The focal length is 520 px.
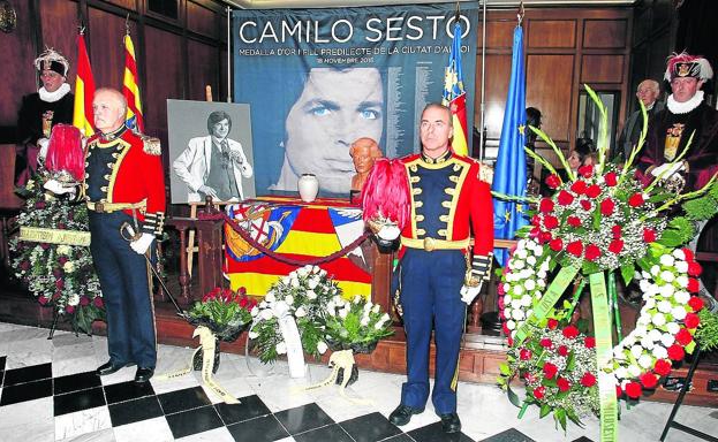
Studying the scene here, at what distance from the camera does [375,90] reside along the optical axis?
679 cm

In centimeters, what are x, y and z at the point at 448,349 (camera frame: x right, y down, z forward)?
(53, 76, 306)

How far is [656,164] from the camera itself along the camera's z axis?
3.97 m

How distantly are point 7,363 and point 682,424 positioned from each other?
4730 mm

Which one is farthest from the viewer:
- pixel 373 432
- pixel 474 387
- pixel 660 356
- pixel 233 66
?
pixel 233 66

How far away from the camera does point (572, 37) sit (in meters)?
8.16

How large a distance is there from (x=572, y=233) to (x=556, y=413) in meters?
1.03

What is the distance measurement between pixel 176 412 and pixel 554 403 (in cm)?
226

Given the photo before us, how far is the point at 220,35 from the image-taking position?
26.5 ft

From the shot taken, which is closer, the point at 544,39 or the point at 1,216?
the point at 1,216

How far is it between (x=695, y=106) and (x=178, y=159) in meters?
4.52

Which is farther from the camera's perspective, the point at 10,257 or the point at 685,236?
the point at 10,257

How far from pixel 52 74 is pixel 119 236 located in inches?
97.0

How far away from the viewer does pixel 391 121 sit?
22.6ft

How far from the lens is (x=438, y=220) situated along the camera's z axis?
9.67ft

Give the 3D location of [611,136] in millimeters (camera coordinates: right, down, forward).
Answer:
(4081, -1369, 8358)

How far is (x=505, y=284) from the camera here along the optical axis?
9.77 feet

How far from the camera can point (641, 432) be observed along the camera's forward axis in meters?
3.06

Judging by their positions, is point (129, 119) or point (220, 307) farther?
point (129, 119)

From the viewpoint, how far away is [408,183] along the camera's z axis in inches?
117

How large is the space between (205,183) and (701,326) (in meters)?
4.37

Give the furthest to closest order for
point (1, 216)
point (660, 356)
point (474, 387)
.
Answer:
1. point (1, 216)
2. point (474, 387)
3. point (660, 356)

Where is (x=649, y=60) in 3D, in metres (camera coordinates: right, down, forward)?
(3.97, -2.20, 7.07)
